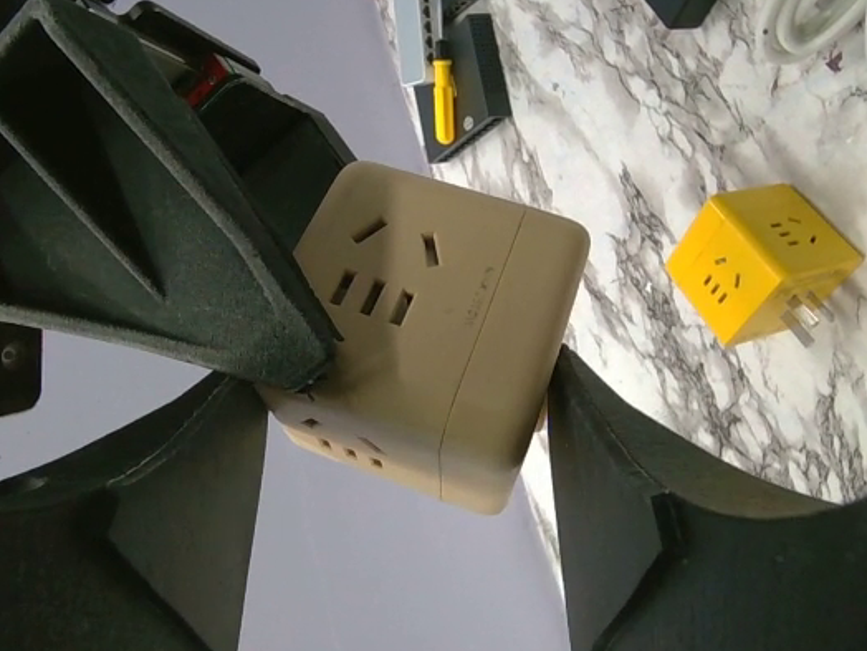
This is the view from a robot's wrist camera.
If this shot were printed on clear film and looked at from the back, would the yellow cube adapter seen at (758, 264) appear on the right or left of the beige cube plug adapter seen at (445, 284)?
left
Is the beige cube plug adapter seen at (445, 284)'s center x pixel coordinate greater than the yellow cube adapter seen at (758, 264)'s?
no
